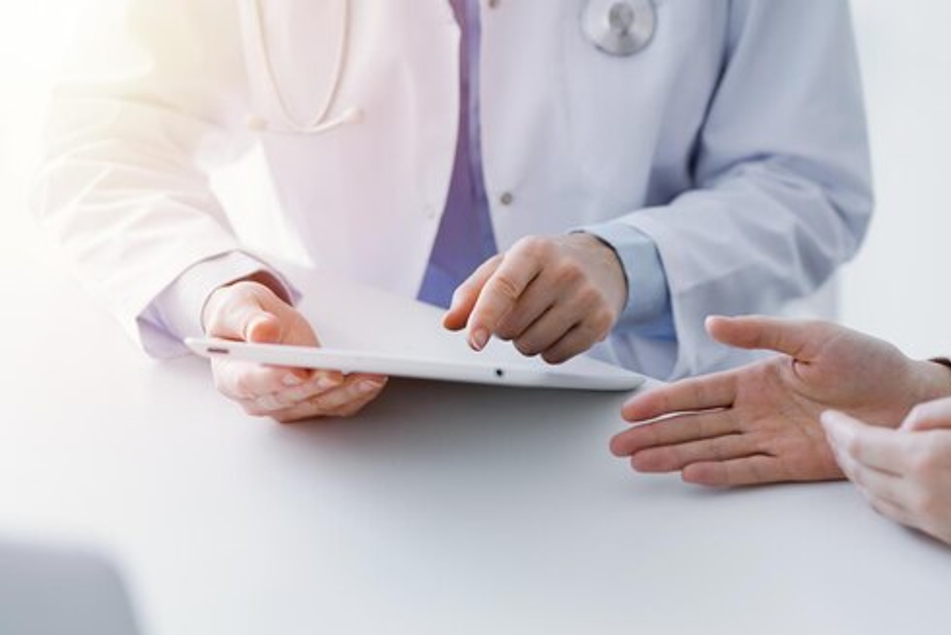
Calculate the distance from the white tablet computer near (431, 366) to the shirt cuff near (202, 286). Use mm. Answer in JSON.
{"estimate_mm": 243}
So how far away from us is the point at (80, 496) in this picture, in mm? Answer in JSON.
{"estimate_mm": 947}
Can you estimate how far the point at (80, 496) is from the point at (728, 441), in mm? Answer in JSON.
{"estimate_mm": 327}
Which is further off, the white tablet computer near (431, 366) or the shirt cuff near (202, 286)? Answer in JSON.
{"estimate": "shirt cuff"}
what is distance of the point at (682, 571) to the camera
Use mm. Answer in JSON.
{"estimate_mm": 852}
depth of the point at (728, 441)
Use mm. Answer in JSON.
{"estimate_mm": 938}
